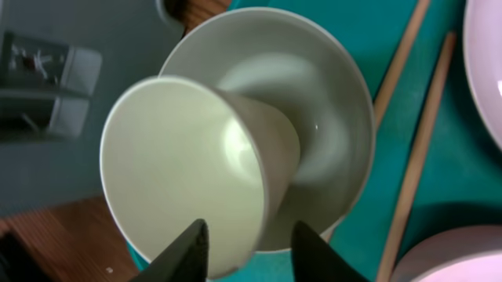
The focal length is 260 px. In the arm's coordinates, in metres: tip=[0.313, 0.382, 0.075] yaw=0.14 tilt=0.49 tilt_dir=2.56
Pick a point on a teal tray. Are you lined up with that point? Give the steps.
Teal tray: pixel (459, 193)
Going straight down, the gripper lands at: (292, 183)
Error right in the image ≈ 0.087 m
Error up in the image ≈ 0.004 m
Image right, in the arm's axes = (cos(yaw), sin(yaw)) = (cos(0.14), sin(0.14)) = (0.990, 0.140)
Image up, in the arm's axes = (-sin(yaw), cos(yaw)) = (-0.140, 0.990)
Move = error right × image right + error up × image up = 0.087 × (0.990, 0.140) + 0.004 × (-0.140, 0.990) = (0.086, 0.016) m
Target = tip + move = (0.313, 0.382) + (0.086, 0.016) = (0.399, 0.398) m
Length of the move = √(0.086² + 0.016²) = 0.087 m
Lined up (within 0.02 m)? 0.087 ≥ 0.02, so no
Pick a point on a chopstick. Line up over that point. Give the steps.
Chopstick: pixel (426, 126)
Going straight down, the gripper lands at: (292, 183)
Error right in the image ≈ 0.069 m
Error up in the image ≈ 0.039 m
Image right, in the arm's axes = (cos(yaw), sin(yaw)) = (cos(0.14), sin(0.14)) = (0.990, 0.140)
Image up, in the arm's axes = (-sin(yaw), cos(yaw)) = (-0.140, 0.990)
Move = error right × image right + error up × image up = 0.069 × (0.990, 0.140) + 0.039 × (-0.140, 0.990) = (0.063, 0.048) m
Target = tip + move = (0.313, 0.382) + (0.063, 0.048) = (0.376, 0.430) m
Length of the move = √(0.063² + 0.048²) = 0.079 m
Lined up to begin with (within 0.02 m)? 0.079 ≥ 0.02, so no
